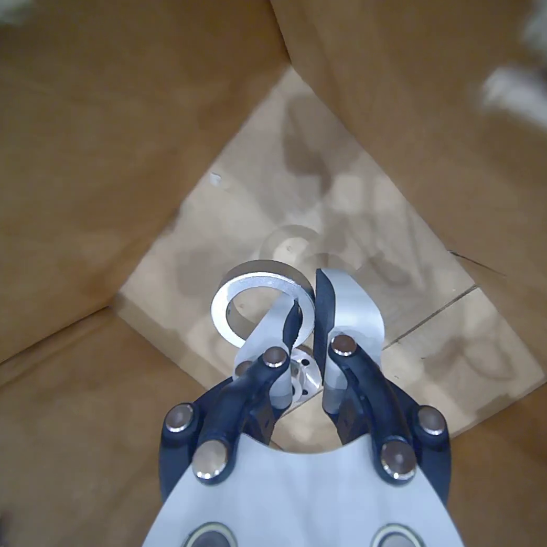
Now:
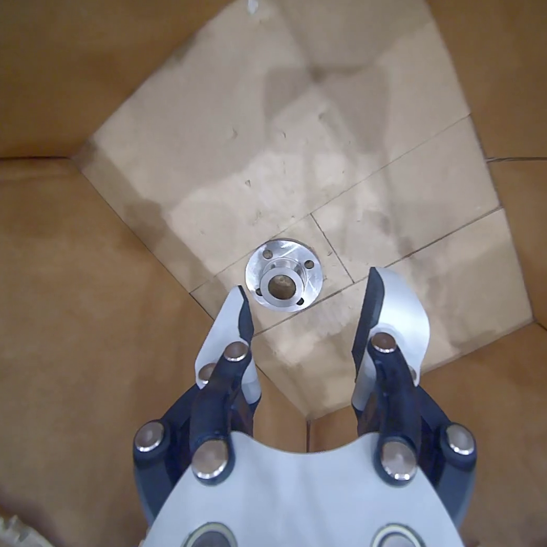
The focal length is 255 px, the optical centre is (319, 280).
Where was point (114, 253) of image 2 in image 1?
[148, 380]
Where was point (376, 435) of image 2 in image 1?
on the gripper
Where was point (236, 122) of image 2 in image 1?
[223, 263]
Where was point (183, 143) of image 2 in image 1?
[187, 285]
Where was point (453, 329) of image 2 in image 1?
[462, 401]
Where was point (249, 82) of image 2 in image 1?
[226, 232]
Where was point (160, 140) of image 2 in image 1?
[170, 285]
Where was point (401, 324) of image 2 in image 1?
moved
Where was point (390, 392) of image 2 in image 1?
on the gripper
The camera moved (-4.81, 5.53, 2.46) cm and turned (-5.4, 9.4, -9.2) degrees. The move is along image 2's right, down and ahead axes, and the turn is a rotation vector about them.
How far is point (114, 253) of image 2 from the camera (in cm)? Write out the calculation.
Match in image 1: (148, 380)
Lens distortion: too large to triangulate
Estimated depth ≈ 16.2 cm
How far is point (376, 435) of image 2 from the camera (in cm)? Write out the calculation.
Match in image 1: it moves with the camera, so can't triangulate
Estimated depth ≈ 7.0 cm
